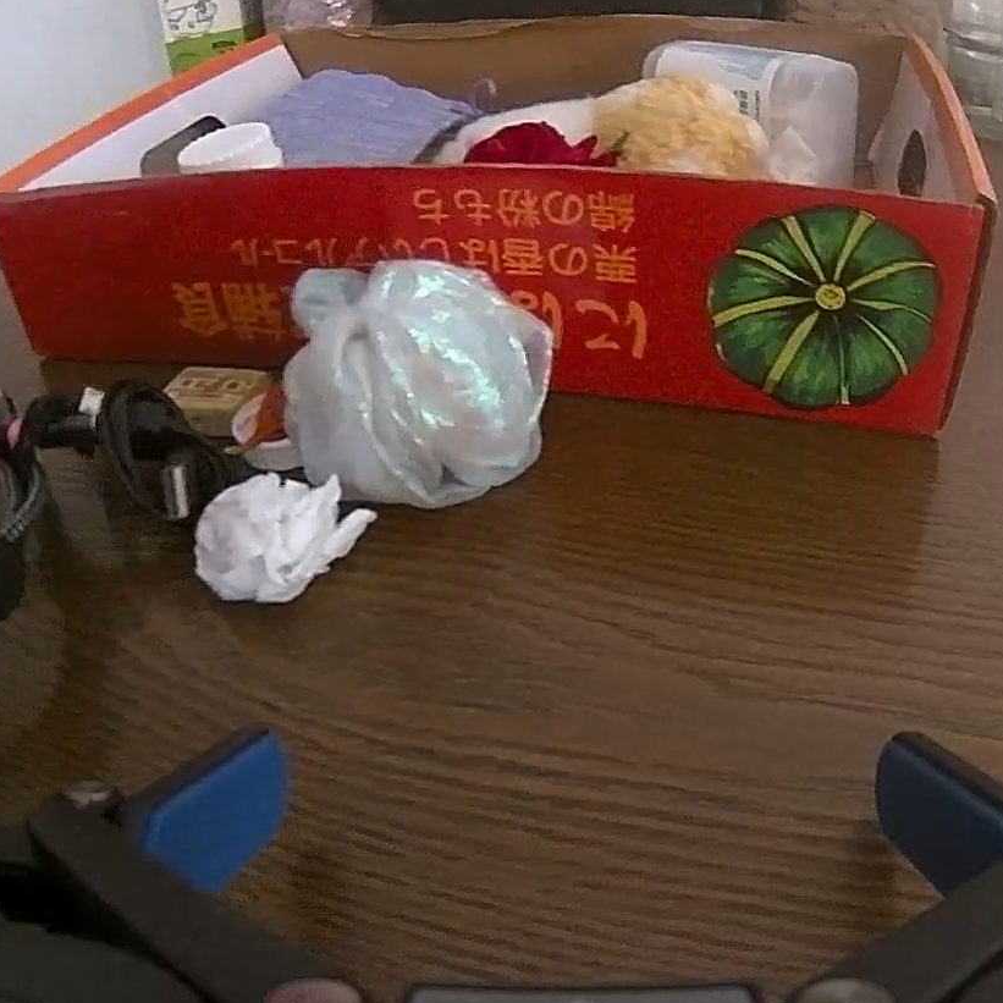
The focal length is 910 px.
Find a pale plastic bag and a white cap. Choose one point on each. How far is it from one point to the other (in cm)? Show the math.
Pale plastic bag: pixel (414, 393), depth ≈ 19.8 cm
White cap: pixel (238, 145), depth ≈ 30.2 cm
Offset across the image ≈ 14.5 cm
Depth offset = 30.2 - 19.8 = 10.4 cm
Straight-line distance = √(offset across the image² + depth offset²) = √(14.5² + 10.4²) = 17.8 cm
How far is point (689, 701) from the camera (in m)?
0.180
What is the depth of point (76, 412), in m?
0.214
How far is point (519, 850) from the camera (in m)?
0.156
